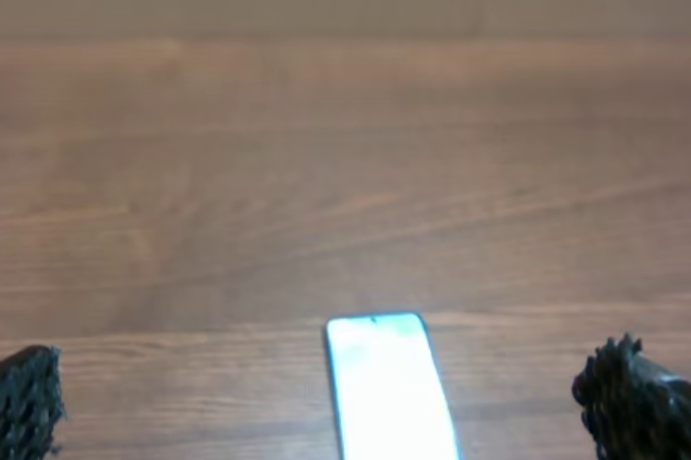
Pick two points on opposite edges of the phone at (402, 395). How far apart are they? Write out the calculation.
True size ≈ 7.6 cm
Endpoints: (336, 404), (442, 390)
Size in pixels = √((442 − 336)² + (404 − 390)²) = 107 px
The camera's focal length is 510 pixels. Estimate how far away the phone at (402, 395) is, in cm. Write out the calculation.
Distance from the camera = focal length × true size / size in pixels = 510 × 7.6 / 107 = 36.2 cm
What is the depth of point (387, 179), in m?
0.482
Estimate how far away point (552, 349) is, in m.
0.387
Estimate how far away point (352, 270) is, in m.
0.418
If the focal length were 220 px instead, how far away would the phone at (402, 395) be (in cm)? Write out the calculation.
Distance from the camera = focal length × true size / size in pixels = 220 × 7.6 / 107 = 15.6 cm
